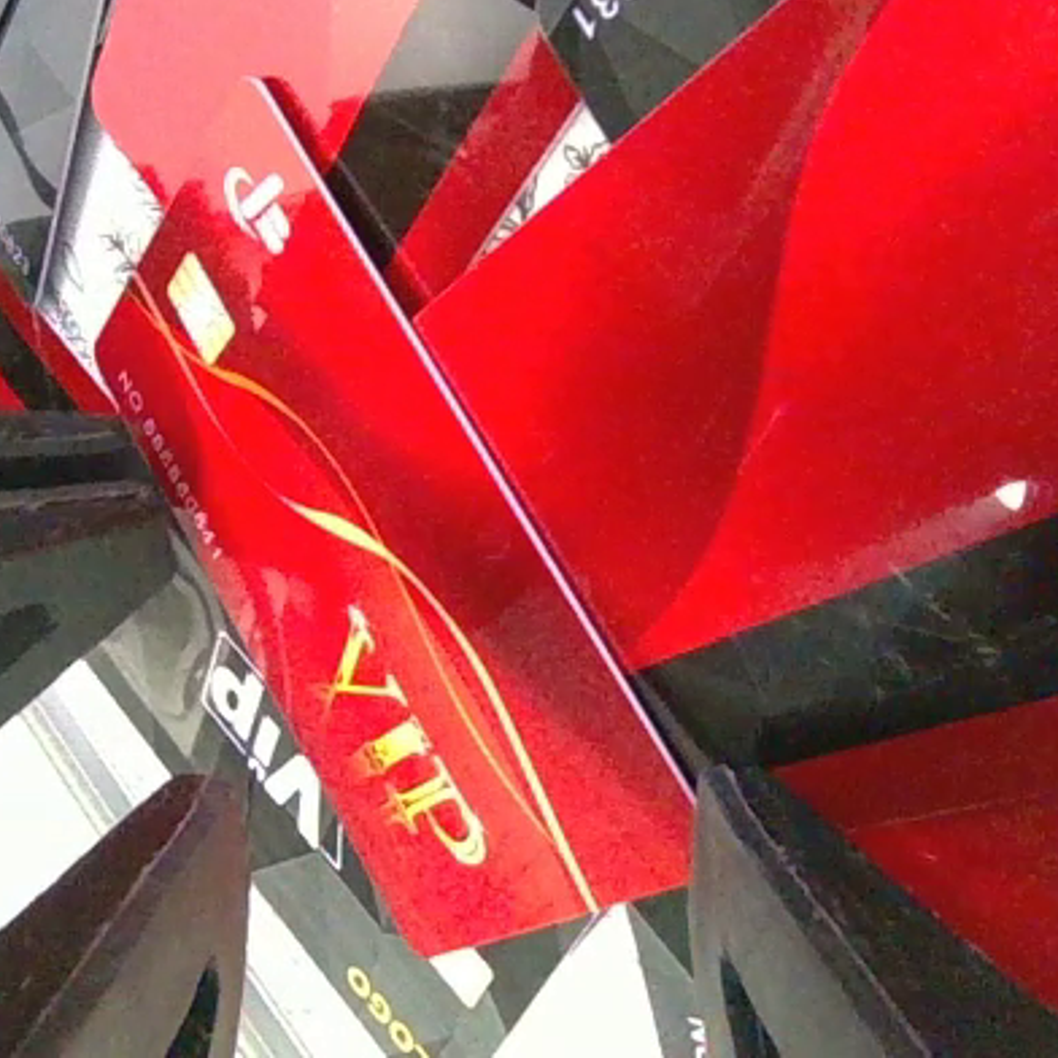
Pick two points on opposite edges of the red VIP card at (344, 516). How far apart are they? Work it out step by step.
Real size ≈ 8.7 cm
Edges: (167, 210), (576, 916)
Size in the image = √((576 − 167)² + (916 − 210)²) = 816 px
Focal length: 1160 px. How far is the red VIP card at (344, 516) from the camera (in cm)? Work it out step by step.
Distance from the camera = focal length × real size / size in the image = 1160 × 8.7 / 816 = 12.4 cm
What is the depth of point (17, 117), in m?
0.15
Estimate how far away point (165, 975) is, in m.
0.07
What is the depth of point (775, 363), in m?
0.08
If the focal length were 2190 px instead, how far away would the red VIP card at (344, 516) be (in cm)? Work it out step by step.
Distance from the camera = focal length × real size / size in the image = 2190 × 8.7 / 816 = 23.3 cm
